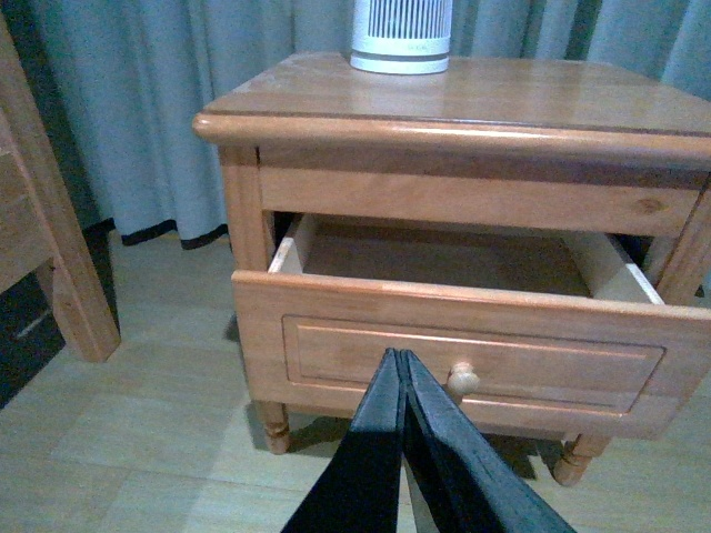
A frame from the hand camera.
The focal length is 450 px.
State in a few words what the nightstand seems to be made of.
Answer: Light brown wood
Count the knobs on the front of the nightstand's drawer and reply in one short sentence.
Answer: There is one knob on the drawer front.
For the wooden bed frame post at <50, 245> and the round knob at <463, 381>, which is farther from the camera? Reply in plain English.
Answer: The wooden bed frame post lies farther out.
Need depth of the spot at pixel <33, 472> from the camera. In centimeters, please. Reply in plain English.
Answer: I'd estimate 58.8 cm.
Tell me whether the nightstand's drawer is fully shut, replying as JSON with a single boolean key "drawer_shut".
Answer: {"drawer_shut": false}
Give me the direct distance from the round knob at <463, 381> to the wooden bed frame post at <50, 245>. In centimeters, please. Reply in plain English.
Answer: The distance is about 60.5 cm.
